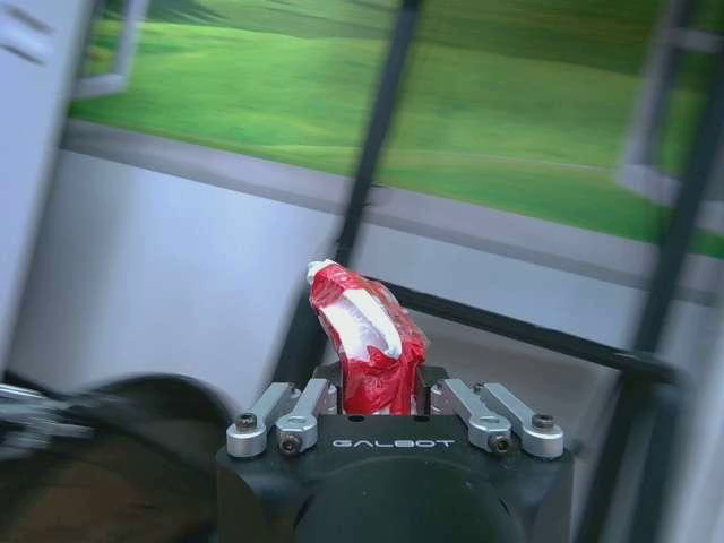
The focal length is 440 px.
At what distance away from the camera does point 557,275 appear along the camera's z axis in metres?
0.83

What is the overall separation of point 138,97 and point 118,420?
38.70 inches

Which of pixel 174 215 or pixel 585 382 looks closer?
pixel 585 382

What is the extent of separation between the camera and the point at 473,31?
88.6 centimetres

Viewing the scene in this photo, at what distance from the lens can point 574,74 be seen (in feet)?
2.73

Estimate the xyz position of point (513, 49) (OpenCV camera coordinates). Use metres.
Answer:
(0.307, -0.444, 0.864)

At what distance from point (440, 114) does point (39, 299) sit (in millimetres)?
1140

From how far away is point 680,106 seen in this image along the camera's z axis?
2.564ft

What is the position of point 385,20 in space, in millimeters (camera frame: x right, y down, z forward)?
(61, -544, 941)

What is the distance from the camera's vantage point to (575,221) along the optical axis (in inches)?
32.47

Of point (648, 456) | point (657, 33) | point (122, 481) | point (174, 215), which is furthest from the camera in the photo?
point (174, 215)

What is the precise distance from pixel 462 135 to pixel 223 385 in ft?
2.48

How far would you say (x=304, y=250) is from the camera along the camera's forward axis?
0.98 meters

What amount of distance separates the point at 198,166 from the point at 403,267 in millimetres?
555

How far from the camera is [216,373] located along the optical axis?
40.44 inches

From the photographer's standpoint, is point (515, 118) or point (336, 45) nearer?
point (515, 118)

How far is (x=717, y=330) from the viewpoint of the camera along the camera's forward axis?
2.272ft

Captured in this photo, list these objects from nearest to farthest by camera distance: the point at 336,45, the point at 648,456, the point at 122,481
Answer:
the point at 122,481, the point at 648,456, the point at 336,45

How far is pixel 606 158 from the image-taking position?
812mm

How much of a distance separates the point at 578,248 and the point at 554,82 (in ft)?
1.06

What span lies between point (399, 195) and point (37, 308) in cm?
102.2

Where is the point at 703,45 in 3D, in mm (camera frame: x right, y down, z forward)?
(609, -403, 774)
